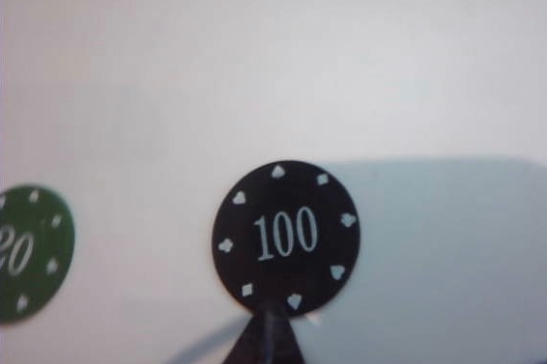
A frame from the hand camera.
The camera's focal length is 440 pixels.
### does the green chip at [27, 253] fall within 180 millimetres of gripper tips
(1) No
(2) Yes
2

